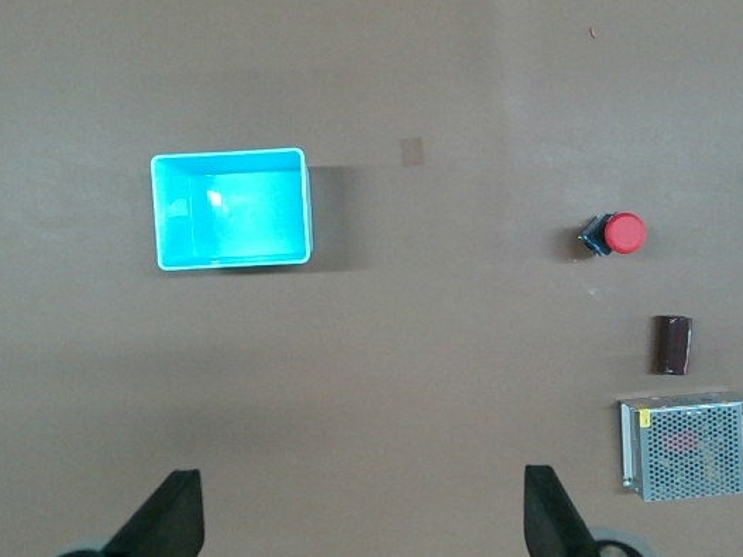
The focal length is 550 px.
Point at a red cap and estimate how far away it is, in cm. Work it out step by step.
Position in the image: (626, 231)
Endpoints: (605, 232), (646, 232)
Apparent size = 646 - 605 = 41 px
Actual size ≈ 4.0 cm
Distance = focal length · actual size / apparent size = 550 · 4.0 / 41 = 53.7 cm
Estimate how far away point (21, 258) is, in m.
0.581
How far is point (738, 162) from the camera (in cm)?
58.9
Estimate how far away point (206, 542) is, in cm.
59.8
